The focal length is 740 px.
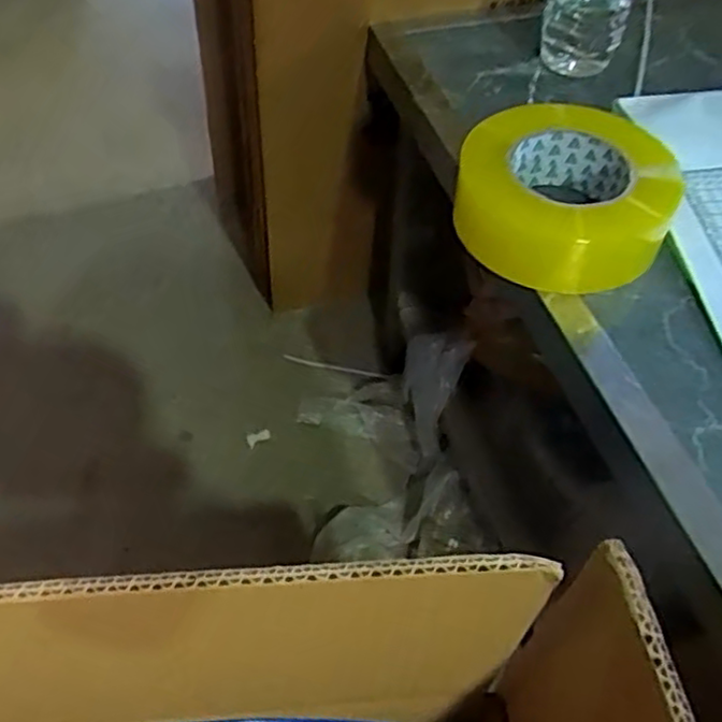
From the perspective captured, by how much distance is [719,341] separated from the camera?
1.468ft

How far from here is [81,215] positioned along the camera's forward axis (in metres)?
1.211

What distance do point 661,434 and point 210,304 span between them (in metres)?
0.782

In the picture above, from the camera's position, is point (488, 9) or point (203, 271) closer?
point (488, 9)

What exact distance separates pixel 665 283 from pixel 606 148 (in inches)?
3.82

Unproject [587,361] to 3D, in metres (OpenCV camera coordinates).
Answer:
(0.135, 0.000, 0.443)

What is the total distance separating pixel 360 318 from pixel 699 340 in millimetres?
636

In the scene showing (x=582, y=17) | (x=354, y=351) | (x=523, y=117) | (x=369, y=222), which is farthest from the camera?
(x=354, y=351)

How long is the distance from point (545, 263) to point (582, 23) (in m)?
0.251

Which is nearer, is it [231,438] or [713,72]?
[713,72]

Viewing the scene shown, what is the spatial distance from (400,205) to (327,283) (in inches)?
8.53

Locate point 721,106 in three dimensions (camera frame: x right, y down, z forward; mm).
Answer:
(268, -189, 552)

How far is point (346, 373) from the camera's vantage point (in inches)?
38.90

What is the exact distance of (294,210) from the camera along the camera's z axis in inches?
39.73

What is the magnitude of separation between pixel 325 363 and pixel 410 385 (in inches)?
7.06

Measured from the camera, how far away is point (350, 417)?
0.928 metres

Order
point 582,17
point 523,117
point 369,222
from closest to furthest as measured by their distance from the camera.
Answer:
point 523,117
point 582,17
point 369,222

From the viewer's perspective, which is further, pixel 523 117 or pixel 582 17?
pixel 582 17

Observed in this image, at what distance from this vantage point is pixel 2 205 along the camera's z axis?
1.284m

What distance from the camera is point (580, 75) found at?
63.0 cm

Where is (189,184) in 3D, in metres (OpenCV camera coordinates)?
(-0.278, -0.287, 1.204)

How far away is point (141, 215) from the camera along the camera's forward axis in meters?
1.198

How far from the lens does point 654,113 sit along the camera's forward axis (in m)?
0.543
